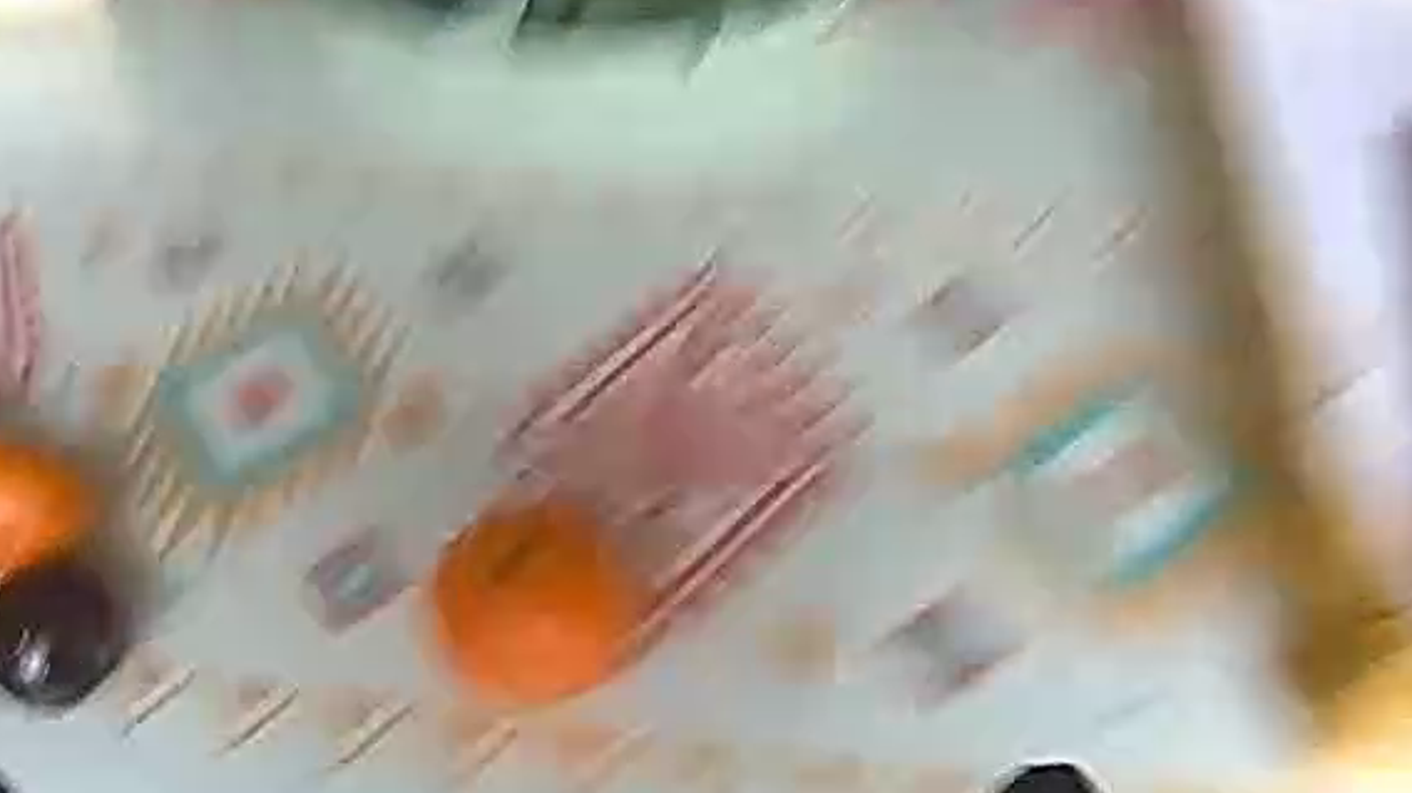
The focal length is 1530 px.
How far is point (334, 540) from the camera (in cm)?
30.6
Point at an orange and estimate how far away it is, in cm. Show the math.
Position in the image: (538, 602)
Edges: (446, 658), (617, 551)
Apparent size = √((617 − 446)² + (658 − 551)²) = 202 px
Actual size ≈ 3.5 cm
Distance = focal length × actual size / apparent size = 1530 × 3.5 / 202 = 26.5 cm
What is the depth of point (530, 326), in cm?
34.4
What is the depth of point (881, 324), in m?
0.33
